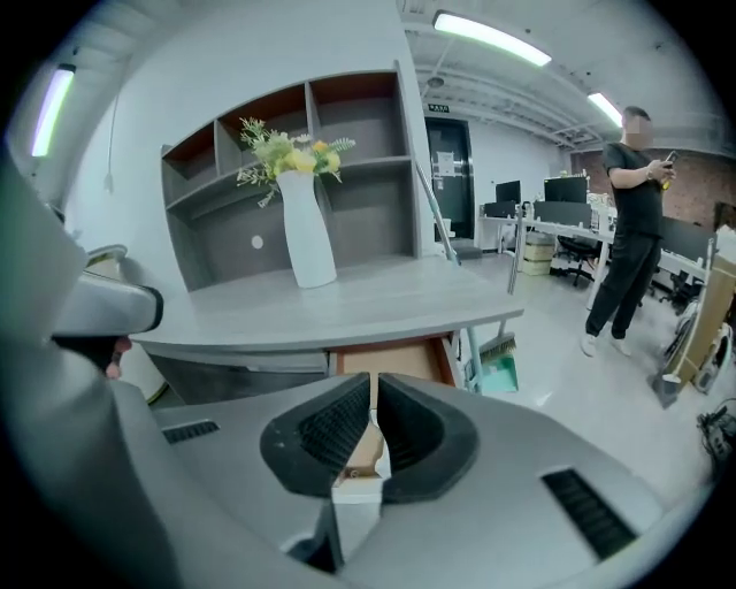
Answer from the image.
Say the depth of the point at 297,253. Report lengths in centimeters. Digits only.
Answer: 34.3
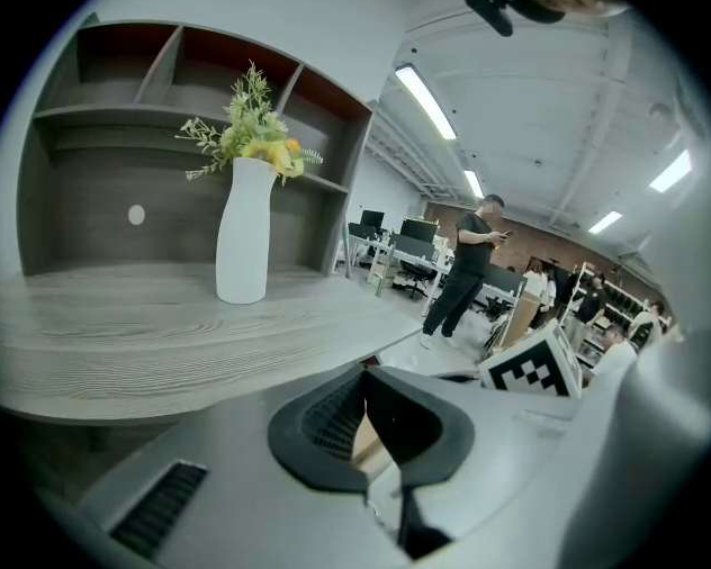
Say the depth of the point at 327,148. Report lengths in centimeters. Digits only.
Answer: 47.4
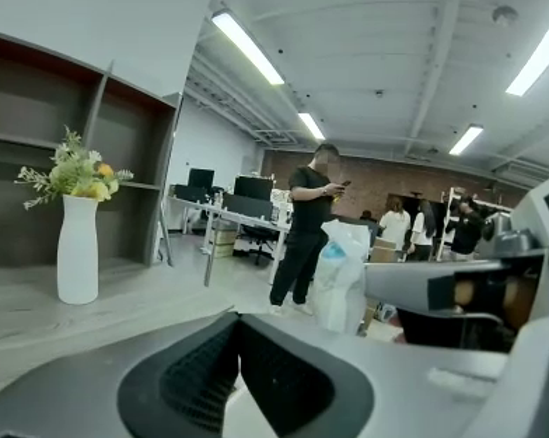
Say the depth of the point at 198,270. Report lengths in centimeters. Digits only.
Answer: 246.0
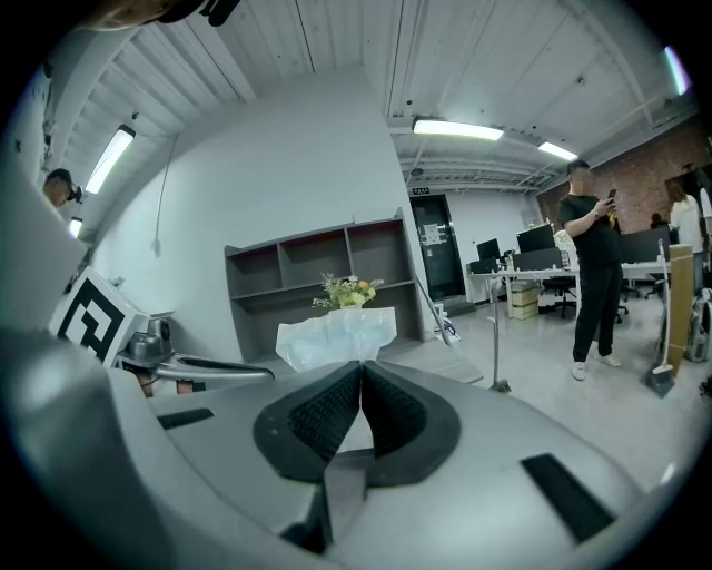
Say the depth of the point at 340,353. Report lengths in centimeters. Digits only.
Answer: 11.3
